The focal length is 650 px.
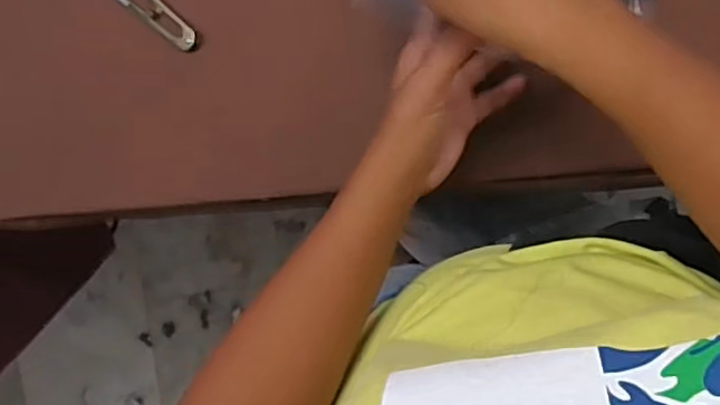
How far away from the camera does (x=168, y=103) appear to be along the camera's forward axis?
494 mm

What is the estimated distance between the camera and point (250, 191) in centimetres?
49.9

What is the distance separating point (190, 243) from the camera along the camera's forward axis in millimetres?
1463

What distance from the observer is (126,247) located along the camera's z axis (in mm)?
1453

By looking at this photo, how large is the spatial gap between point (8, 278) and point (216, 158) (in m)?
0.28

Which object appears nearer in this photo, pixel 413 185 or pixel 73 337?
pixel 413 185

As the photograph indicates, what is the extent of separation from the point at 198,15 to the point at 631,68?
13.46 inches

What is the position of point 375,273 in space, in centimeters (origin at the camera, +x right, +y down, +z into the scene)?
(1.0, 4.2, 38.8)

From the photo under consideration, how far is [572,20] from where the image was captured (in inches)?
11.50

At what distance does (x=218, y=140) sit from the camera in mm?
492

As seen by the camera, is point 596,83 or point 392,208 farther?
point 392,208

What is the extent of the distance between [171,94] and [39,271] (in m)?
0.29

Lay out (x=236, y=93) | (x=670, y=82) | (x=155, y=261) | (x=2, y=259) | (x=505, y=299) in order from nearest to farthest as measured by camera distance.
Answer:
(x=670, y=82) → (x=505, y=299) → (x=236, y=93) → (x=2, y=259) → (x=155, y=261)

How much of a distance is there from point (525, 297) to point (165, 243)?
1.24 metres

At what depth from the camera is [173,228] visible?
1447 mm

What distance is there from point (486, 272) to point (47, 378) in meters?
1.49

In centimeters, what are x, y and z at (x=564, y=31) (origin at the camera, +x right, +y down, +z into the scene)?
(9.5, -7.9, 29.4)

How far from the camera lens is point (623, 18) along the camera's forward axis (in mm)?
287

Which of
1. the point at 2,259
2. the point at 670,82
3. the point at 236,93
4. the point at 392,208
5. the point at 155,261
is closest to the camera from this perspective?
the point at 670,82

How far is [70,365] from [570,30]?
1549mm

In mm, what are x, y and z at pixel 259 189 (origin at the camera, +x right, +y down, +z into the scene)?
(-74, -10, 500)

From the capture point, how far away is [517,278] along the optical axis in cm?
33.7
